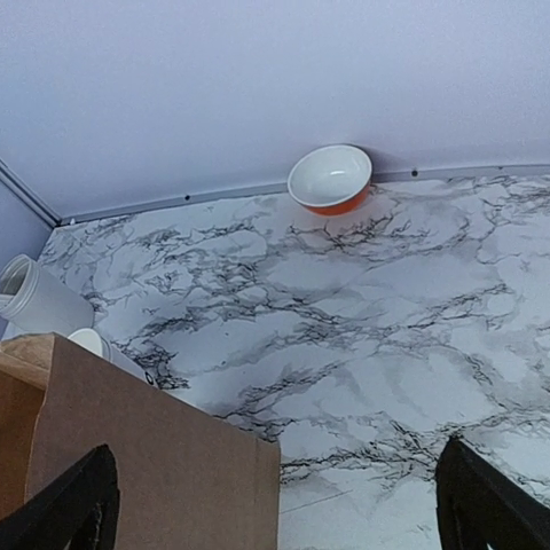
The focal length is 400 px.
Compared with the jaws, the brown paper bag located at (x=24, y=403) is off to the left.
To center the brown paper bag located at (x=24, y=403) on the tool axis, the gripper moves 0.185 meters to the left and 0.106 meters down.
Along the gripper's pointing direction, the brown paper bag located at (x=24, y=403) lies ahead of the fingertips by 0.114 meters.
